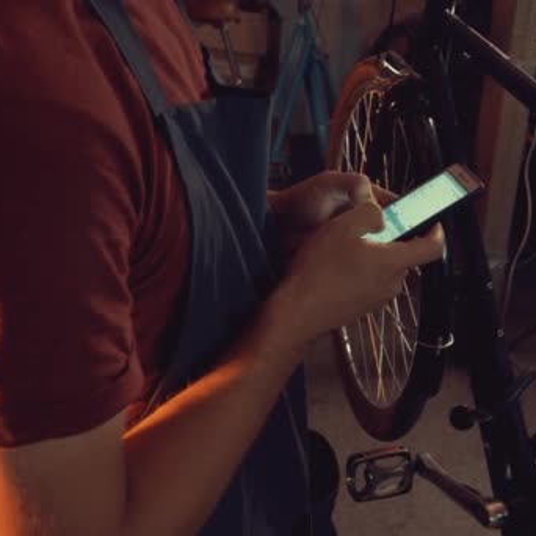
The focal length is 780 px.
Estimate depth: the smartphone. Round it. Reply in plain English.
Roughly 76 cm from the viewpoint.

